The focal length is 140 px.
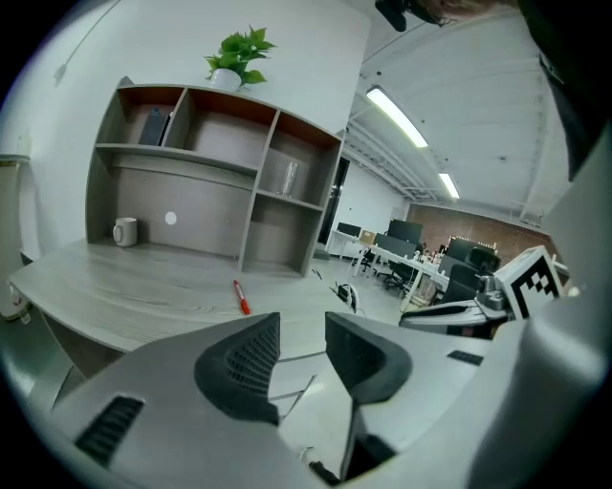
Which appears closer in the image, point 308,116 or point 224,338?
point 224,338

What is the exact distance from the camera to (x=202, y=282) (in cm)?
33.5

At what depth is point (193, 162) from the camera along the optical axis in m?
0.386

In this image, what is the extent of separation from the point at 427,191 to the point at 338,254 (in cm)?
344.7

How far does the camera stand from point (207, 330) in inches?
2.76

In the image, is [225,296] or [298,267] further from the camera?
[298,267]

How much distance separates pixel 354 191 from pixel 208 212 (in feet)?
12.846

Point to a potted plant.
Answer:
(236, 54)

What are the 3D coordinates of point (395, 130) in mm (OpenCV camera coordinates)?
(1581, -2000, 1902)

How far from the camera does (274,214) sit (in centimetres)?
57.9

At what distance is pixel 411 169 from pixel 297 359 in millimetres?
4356

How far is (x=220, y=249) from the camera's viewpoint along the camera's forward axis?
1.751 feet

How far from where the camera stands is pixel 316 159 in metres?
0.576

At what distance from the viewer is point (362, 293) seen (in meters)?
2.277

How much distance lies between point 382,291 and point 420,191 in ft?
12.302

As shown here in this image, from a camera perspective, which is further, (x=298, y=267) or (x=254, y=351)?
(x=298, y=267)

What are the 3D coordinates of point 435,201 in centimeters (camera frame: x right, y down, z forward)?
(438.8, -141.0, 379.6)

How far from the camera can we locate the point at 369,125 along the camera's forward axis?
2043 millimetres
